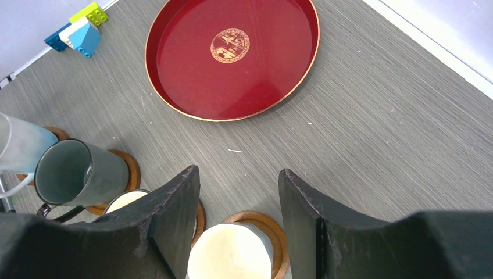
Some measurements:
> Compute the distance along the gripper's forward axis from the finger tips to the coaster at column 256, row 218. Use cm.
6.3
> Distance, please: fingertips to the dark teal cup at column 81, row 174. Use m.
0.351
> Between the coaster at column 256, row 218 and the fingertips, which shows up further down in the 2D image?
the coaster at column 256, row 218
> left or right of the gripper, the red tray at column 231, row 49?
left
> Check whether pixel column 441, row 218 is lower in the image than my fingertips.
yes
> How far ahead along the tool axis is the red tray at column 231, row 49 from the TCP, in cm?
32.8
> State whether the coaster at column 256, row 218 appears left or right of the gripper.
right
